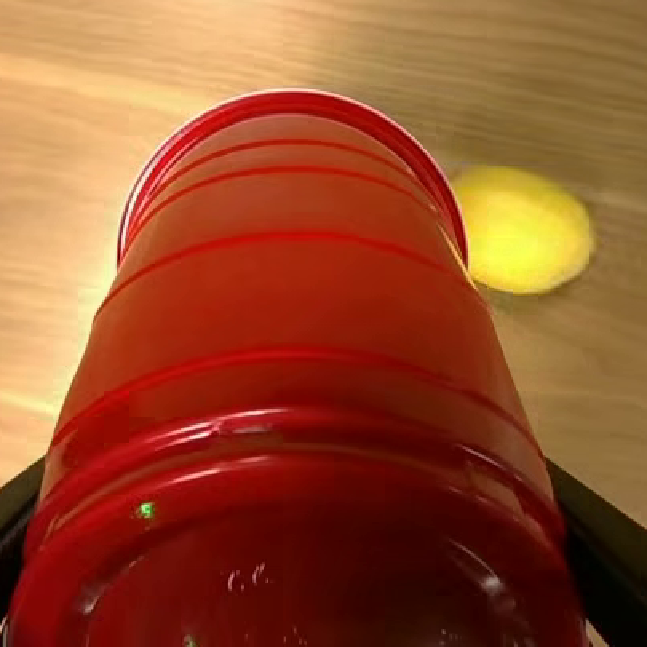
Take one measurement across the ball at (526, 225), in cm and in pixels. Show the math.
Physical size ≈ 5.4 cm
Edge pixels: (514, 169), (541, 294)
Size in pixels = √((541 - 514)² + (294 - 169)²) = 128 px
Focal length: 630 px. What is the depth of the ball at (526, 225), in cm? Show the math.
Distance = focal length · physical size / size in pixels = 630 · 5.4 / 128 = 26.6 cm
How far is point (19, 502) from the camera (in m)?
0.068
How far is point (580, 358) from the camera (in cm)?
29.5
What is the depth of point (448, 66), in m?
0.277
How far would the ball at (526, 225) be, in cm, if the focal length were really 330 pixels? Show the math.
Distance = focal length · physical size / size in pixels = 330 · 5.4 / 128 = 13.9 cm
